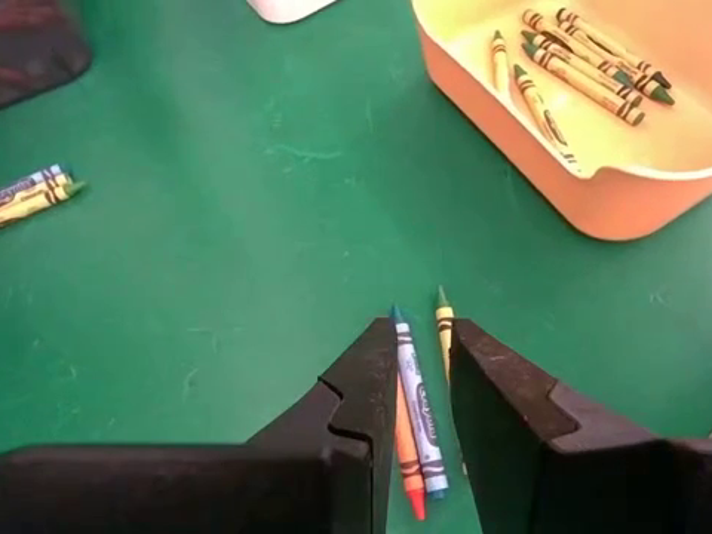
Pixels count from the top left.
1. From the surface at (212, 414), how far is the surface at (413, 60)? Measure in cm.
25.5 centimeters.
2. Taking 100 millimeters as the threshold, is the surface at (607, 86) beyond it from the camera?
Yes.
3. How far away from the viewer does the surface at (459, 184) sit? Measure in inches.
10.9 inches.
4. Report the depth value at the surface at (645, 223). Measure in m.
0.220 meters.
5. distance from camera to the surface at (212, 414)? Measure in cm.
24.0 centimeters.
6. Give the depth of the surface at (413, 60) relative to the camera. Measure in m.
0.327 meters.
